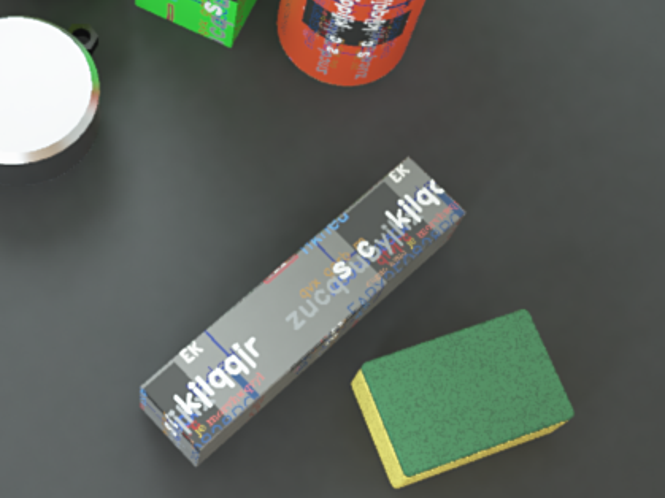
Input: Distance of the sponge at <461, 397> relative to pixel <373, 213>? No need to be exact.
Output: roughly 4 inches
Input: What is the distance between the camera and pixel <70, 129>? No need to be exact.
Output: roughly 24 inches
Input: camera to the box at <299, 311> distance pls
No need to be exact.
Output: roughly 23 inches
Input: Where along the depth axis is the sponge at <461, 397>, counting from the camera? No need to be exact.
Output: roughly 23 inches
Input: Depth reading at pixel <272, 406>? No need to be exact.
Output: roughly 24 inches
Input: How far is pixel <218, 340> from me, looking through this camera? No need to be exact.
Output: roughly 23 inches
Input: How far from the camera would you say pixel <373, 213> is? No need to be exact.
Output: roughly 24 inches
